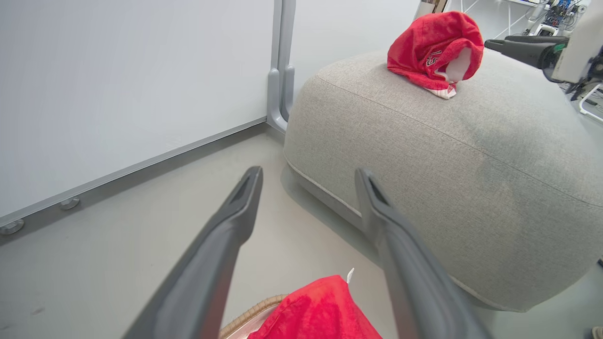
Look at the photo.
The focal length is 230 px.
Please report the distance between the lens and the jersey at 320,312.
About 10.9 inches from the camera.
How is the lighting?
Bright and even
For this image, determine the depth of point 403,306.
It's roughly 2.4 inches from the lens.
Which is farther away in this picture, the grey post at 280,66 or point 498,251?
The grey post at 280,66 lies farther out.
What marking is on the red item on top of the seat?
It has white lettering or a logo on it.
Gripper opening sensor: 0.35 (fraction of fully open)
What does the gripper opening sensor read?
It reads 0.35 of fully open.
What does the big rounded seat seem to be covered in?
Woven fabric
